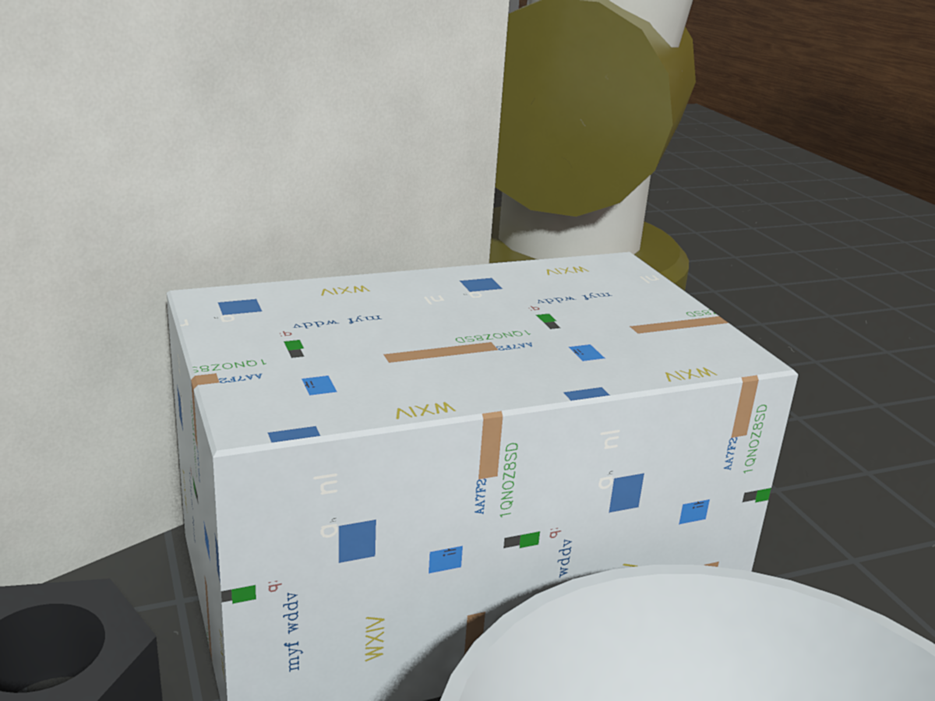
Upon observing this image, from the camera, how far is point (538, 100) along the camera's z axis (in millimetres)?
327

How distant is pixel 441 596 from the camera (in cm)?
20.4

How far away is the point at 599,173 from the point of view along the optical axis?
0.331 meters

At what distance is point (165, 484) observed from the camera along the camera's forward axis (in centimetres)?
25.8

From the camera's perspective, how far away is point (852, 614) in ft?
0.649

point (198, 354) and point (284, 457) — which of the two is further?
point (198, 354)

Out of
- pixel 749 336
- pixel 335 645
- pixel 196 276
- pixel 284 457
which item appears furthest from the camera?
pixel 749 336

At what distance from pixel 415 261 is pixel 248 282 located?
57mm

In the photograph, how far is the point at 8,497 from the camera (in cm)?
22.8

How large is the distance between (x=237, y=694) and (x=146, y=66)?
13.2 centimetres

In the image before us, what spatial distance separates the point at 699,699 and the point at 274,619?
0.088 metres

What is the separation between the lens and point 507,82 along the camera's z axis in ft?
1.075

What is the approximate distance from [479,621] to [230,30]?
14.2cm

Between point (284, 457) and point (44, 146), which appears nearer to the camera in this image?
point (284, 457)

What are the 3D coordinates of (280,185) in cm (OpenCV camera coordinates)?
(-4.7, -4.1, 24.9)

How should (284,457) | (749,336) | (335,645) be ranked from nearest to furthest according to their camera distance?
1. (284,457)
2. (335,645)
3. (749,336)

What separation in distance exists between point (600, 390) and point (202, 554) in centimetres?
9.3

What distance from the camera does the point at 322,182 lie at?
258mm

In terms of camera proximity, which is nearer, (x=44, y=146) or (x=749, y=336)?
(x=44, y=146)

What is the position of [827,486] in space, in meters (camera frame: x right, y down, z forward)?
(0.110, 0.041, 0.304)

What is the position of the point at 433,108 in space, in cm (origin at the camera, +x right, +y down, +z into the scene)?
(-0.9, -6.7, 27.5)

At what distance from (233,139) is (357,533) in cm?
10.2

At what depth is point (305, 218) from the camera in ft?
0.848
